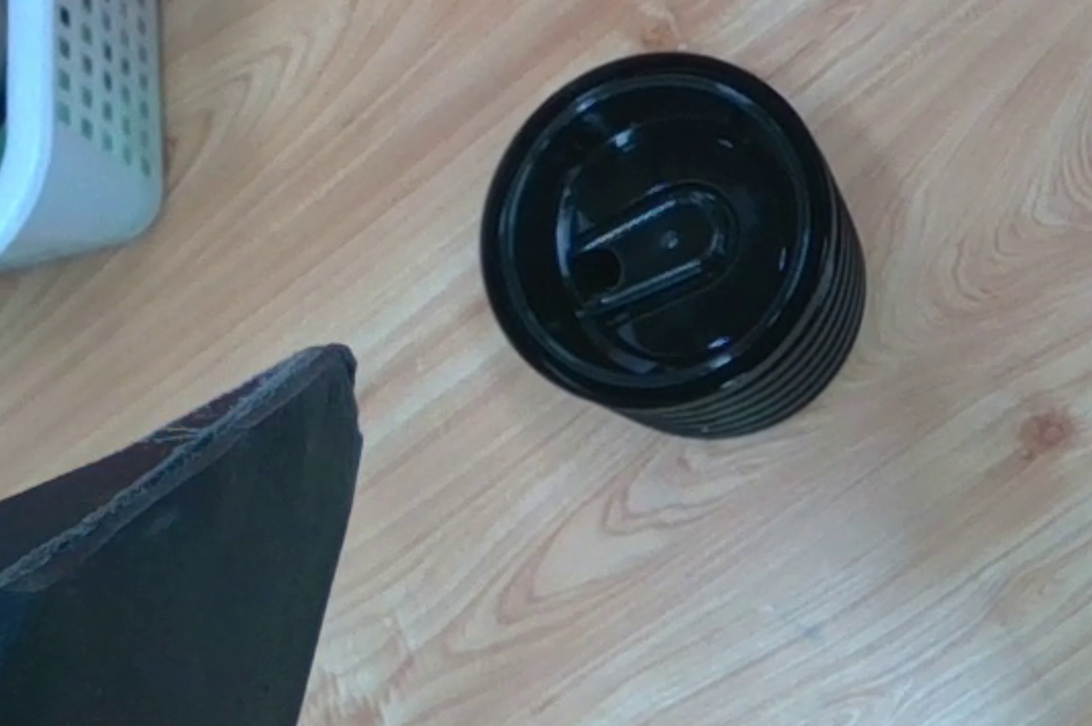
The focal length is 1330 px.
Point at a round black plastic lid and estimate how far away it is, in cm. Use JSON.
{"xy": [664, 231], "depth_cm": 34.5}
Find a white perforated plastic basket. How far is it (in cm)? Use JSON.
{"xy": [92, 109], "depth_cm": 41.2}
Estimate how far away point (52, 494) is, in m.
0.099
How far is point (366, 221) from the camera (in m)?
0.448
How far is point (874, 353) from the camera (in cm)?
39.6
